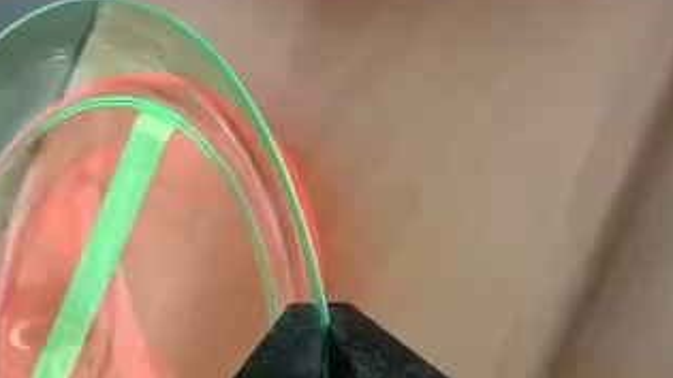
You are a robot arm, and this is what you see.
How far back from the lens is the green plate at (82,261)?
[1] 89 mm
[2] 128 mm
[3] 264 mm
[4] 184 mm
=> [4] 184 mm
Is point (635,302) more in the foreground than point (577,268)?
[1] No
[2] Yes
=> [1] No
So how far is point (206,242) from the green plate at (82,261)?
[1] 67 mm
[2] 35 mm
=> [2] 35 mm
